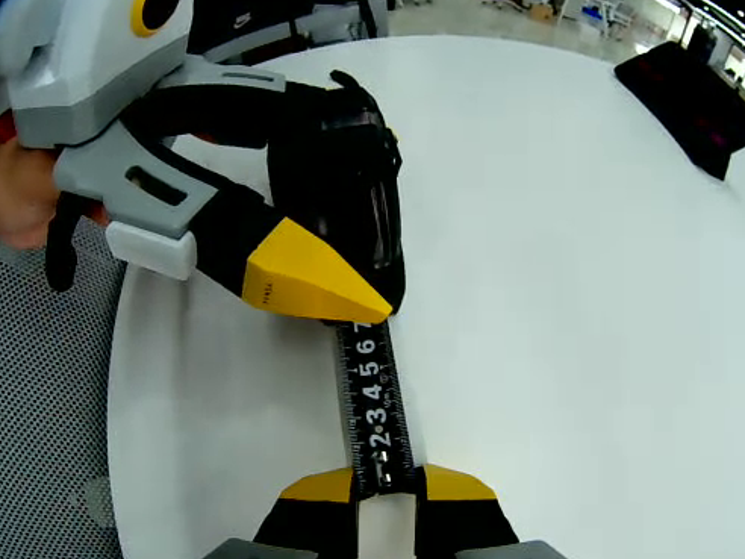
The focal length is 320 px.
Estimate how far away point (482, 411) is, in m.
0.131
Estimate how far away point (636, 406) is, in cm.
12.5
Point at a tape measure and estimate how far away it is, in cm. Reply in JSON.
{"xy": [382, 464], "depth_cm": 10.5}
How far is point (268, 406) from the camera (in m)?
0.136
